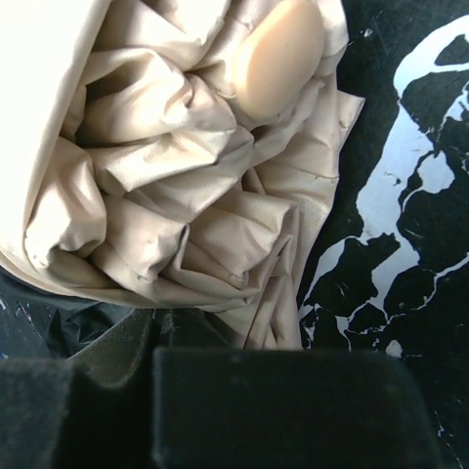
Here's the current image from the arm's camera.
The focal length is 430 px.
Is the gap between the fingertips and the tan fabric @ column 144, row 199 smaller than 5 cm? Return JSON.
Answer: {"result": false}
